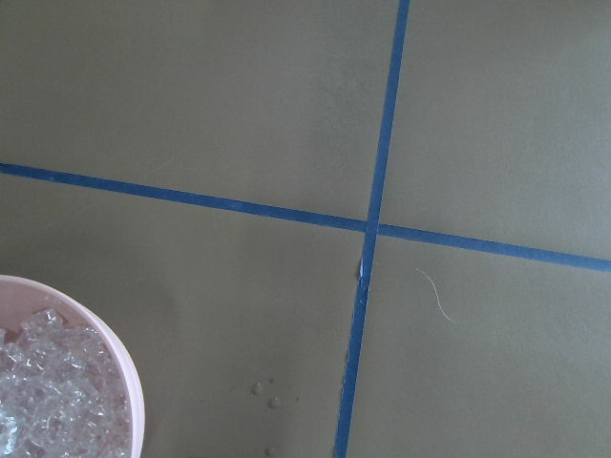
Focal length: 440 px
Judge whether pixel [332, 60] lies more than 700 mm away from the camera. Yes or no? no
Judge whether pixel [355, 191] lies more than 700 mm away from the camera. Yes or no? no
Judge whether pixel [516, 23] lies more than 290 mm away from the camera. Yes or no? yes
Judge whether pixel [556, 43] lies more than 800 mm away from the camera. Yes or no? no
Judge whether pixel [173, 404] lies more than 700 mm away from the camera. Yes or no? no
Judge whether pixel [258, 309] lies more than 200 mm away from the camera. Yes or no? yes
